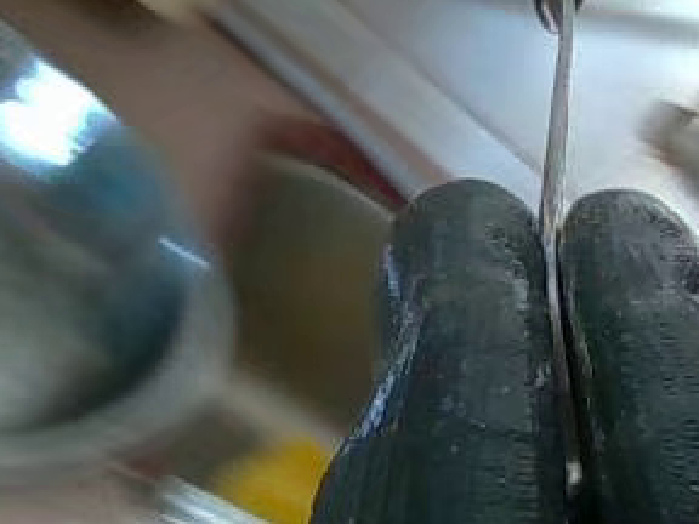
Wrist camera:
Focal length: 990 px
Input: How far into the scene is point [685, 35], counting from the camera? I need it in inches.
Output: I'd say 21.0 inches.
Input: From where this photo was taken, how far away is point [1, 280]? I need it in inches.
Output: It's about 9.7 inches away.
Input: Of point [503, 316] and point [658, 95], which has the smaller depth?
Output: Point [503, 316] is the nearer one.
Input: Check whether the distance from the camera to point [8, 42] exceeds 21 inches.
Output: nope
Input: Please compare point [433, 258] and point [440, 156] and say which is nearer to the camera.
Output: Point [433, 258], it seems.
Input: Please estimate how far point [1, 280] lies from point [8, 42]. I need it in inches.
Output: The distance is about 2.6 inches.
